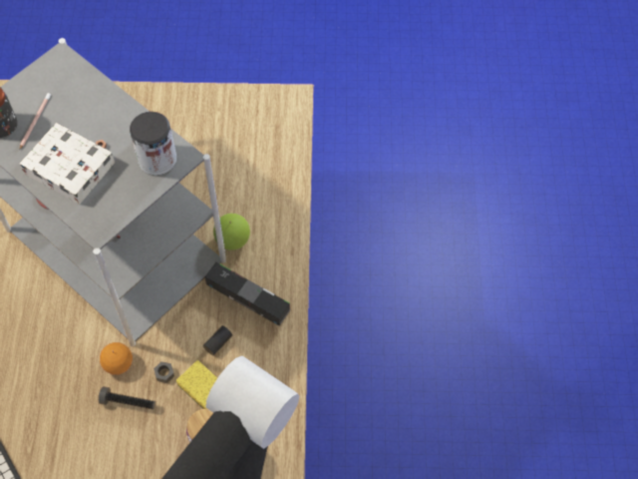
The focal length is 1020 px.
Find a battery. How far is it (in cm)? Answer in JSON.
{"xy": [217, 340], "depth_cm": 219.1}
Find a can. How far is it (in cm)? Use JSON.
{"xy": [153, 143], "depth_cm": 183.9}
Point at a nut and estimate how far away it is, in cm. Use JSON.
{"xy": [159, 368], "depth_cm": 218.1}
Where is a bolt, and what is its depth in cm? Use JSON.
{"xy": [124, 399], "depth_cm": 213.2}
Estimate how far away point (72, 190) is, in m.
1.87
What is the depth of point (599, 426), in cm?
277.3
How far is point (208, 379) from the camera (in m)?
2.15
